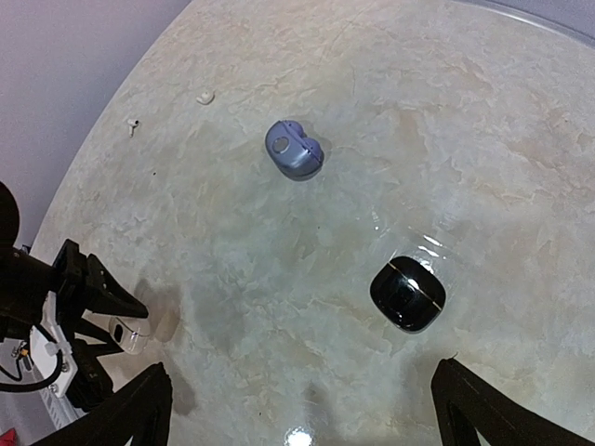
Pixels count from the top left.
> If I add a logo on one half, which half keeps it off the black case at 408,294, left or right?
Left
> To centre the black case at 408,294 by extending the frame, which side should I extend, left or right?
Right
